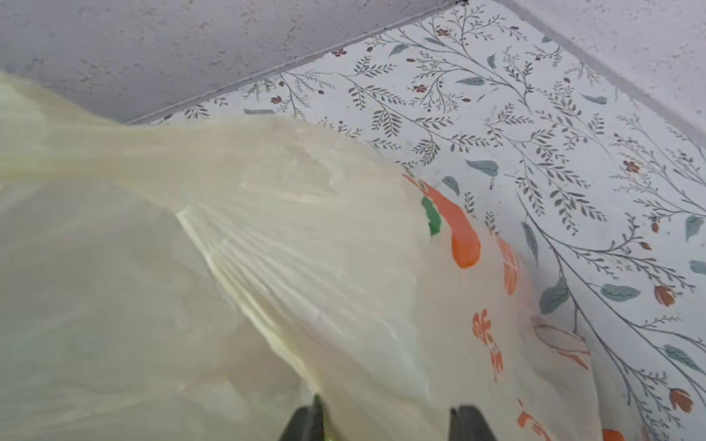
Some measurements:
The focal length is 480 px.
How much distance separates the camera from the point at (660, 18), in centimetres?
47.2

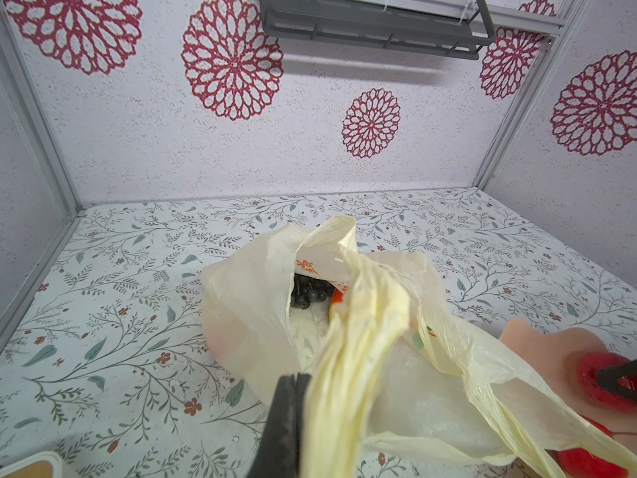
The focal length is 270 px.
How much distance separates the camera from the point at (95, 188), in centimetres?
56.9

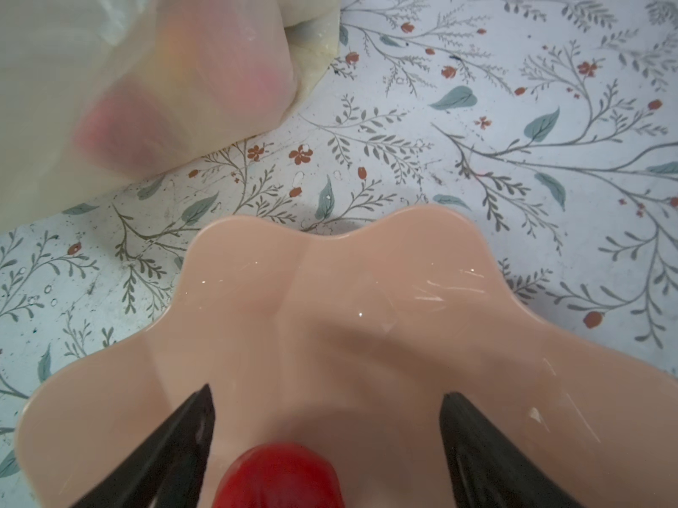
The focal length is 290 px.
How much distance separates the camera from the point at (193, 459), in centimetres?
8.3

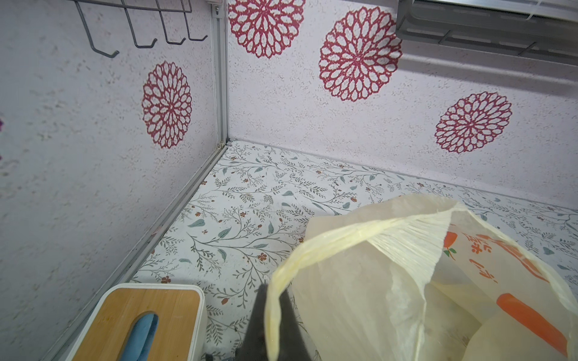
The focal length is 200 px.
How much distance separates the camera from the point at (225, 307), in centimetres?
29.8

